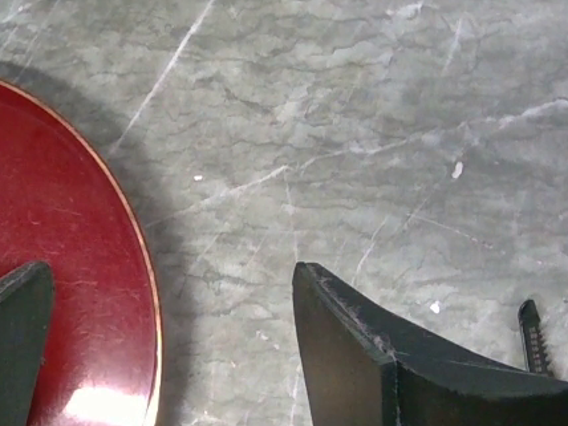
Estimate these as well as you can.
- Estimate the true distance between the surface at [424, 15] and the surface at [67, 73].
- 19.4 centimeters
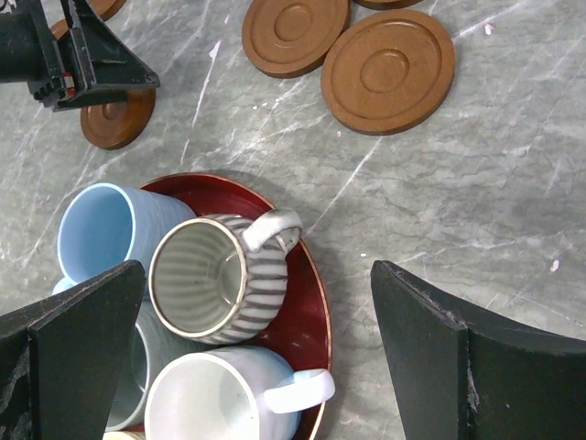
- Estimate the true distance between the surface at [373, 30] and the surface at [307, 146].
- 11.4 centimeters
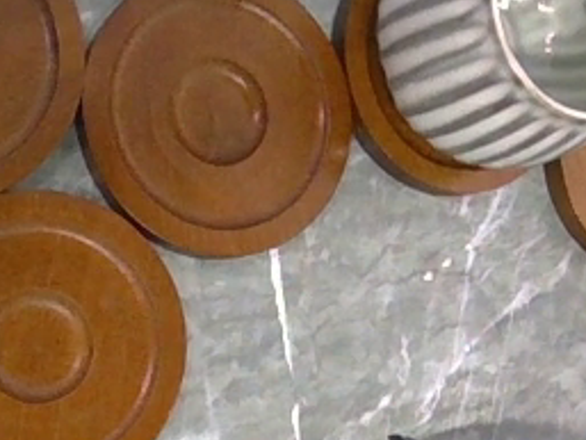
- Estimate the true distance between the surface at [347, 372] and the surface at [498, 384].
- 7.4 centimeters
